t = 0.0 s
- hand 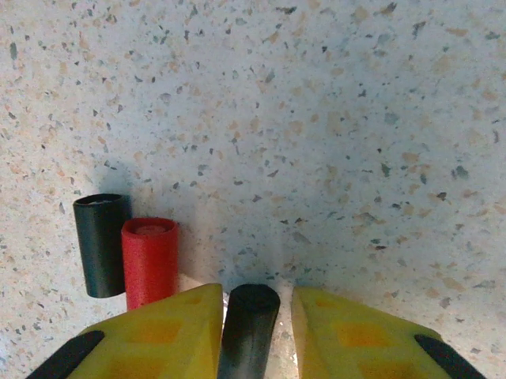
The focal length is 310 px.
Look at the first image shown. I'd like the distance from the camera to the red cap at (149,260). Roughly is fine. 88 millimeters.
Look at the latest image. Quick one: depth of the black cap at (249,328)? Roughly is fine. Close to 83 millimeters.
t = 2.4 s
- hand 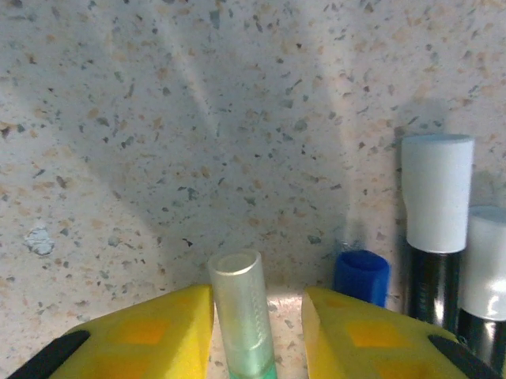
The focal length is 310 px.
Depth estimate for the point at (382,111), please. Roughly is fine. 87 millimeters.
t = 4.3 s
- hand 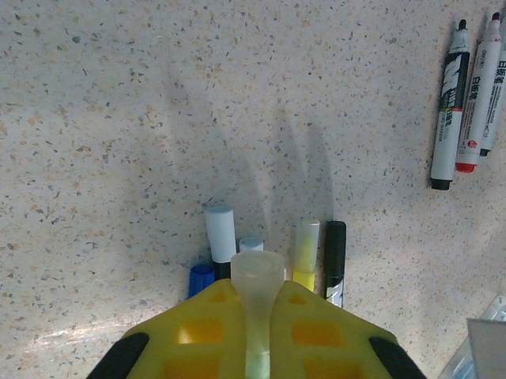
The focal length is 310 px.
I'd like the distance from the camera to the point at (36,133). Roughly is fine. About 144 millimeters from the camera.
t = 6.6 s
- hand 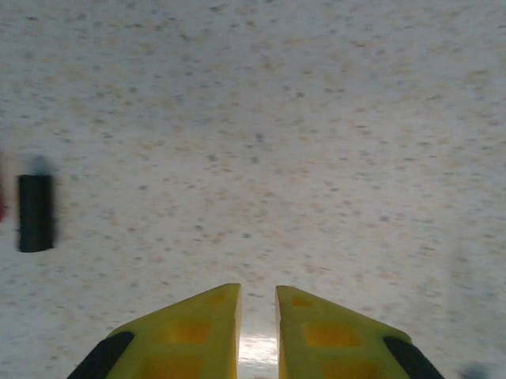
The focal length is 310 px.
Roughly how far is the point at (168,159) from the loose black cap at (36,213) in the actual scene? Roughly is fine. I get 69 millimeters.
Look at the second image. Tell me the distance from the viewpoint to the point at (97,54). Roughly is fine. Around 79 millimeters.
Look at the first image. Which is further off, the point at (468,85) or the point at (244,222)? The point at (244,222).
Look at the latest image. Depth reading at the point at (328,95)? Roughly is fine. Roughly 156 millimeters from the viewpoint.
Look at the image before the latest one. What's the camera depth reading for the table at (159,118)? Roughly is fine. It's 166 millimeters away.
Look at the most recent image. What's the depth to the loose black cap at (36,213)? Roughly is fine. Looks like 150 millimeters.
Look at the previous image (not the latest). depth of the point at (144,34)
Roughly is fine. 156 millimeters or so.
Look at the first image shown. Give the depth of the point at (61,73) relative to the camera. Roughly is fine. 102 millimeters from the camera.
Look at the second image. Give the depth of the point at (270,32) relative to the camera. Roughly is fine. It's roughly 80 millimeters from the lens.
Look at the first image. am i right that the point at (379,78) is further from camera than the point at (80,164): Nope
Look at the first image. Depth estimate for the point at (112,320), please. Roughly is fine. I'd estimate 68 millimeters.
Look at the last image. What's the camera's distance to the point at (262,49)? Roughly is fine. About 153 millimeters.
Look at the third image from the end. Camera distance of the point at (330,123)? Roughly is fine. Close to 87 millimeters.
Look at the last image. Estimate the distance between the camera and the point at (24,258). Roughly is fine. About 164 millimeters from the camera.
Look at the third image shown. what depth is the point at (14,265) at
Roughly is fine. 150 millimeters from the camera.
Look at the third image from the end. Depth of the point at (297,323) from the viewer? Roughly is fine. It's about 102 millimeters away.
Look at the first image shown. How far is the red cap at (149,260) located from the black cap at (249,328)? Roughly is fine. 34 millimeters or so.
